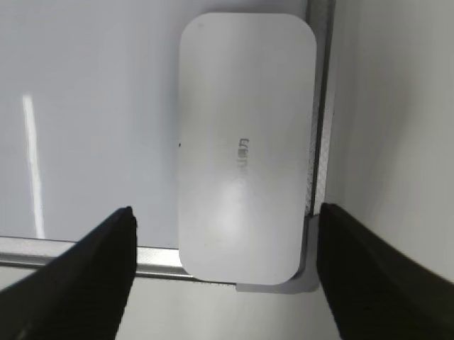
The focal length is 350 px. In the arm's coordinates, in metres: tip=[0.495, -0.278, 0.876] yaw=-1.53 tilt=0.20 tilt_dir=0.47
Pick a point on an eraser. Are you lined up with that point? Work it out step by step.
Eraser: at (245, 142)
Going straight down, the gripper lands at: (232, 181)
Offset right in the image ≈ 0.006 m
Offset up in the image ≈ 0.020 m
Image right, in the arm's axes = (cos(yaw), sin(yaw)) = (cos(-1.53), sin(-1.53)) = (0.041, -0.999)
Image up, in the arm's axes = (-sin(yaw), cos(yaw)) = (0.999, 0.041)
Move = offset right × image right + offset up × image up = 0.006 × (0.041, -0.999) + 0.020 × (0.999, 0.041) = (0.020, -0.005) m
New position = tip + move = (0.495, -0.278) + (0.020, -0.005) = (0.515, -0.283) m
Length of the move = √(0.020² + (-0.005)²) = 0.021 m
Lined up (within 0.02 m)? 0.021 ≥ 0.02, so no
